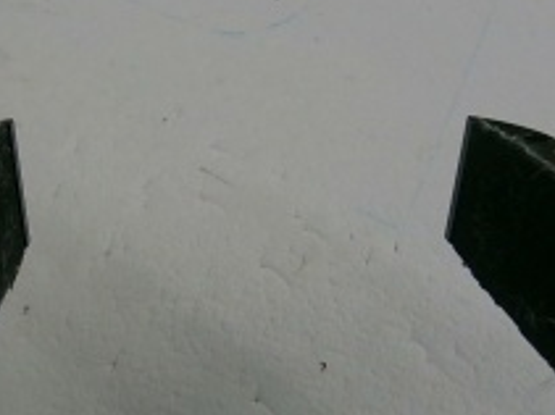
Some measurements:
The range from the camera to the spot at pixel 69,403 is 13.8 cm.
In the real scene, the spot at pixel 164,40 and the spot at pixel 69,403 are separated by 14.1 cm, point to point.
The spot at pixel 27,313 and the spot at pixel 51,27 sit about 12.3 cm from each other.
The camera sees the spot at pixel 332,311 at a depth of 16.4 cm.
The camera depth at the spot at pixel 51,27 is 21.5 cm.
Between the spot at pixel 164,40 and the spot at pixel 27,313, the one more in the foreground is the spot at pixel 27,313.
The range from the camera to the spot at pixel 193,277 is 16.3 cm.
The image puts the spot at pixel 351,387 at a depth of 15.3 cm.
